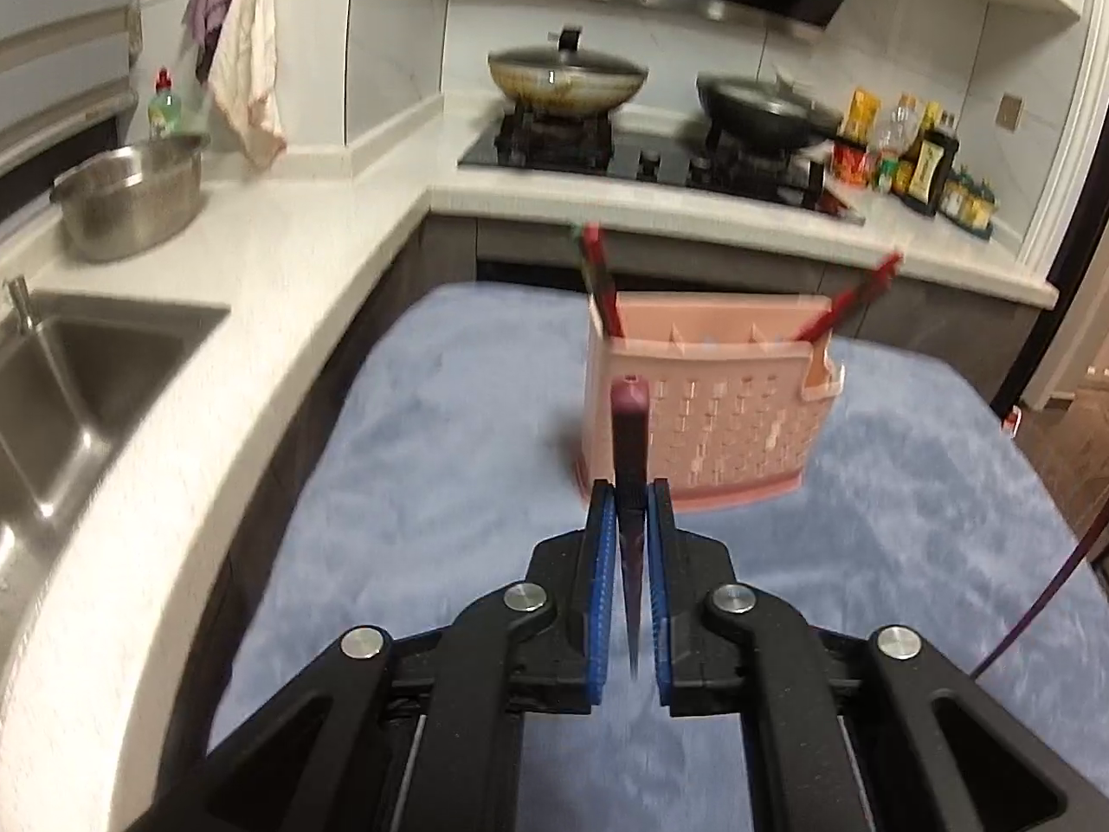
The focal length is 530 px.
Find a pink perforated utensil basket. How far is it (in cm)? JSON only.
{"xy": [742, 400], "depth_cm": 34.6}
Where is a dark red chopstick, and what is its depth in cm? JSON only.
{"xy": [877, 283], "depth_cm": 30.1}
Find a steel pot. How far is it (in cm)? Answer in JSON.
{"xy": [564, 80], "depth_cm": 84.7}
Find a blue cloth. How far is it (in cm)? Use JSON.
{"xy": [920, 518], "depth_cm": 40.1}
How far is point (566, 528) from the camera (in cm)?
36.6
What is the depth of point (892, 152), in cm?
121.8
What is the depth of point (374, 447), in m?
0.40
